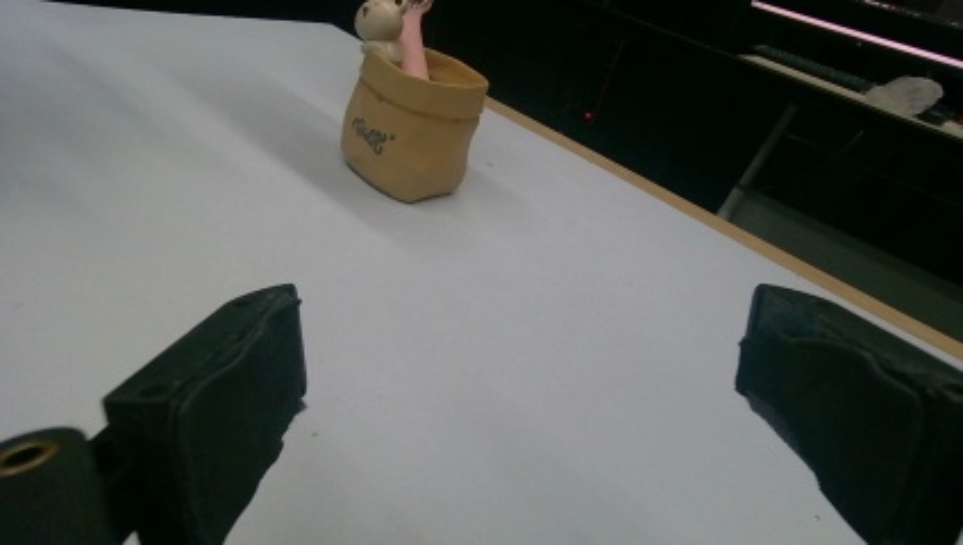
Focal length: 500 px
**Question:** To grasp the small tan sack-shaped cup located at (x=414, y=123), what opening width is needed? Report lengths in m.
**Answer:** 0.078 m.

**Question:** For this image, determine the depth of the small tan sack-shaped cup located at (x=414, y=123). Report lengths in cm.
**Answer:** 28.1 cm.

